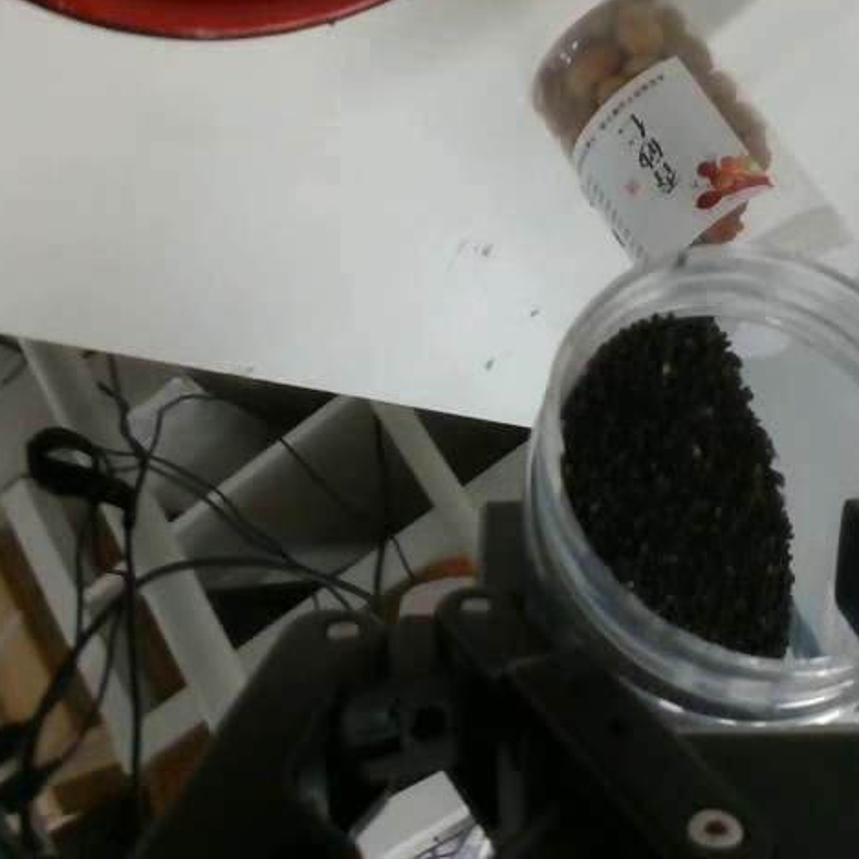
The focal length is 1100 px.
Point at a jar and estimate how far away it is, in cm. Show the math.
Pixel: (669, 149)
Endpoints: (604, 215), (750, 106)
Size in the image = √((750 - 604)² + (215 - 106)²) = 182 px
Real size ≈ 6.0 cm
Depth = focal length · real size / size in the image = 1100 · 6.0 / 182 = 36.3 cm
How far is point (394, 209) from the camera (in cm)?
42.1
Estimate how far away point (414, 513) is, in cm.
152.7
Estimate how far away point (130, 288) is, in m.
0.375
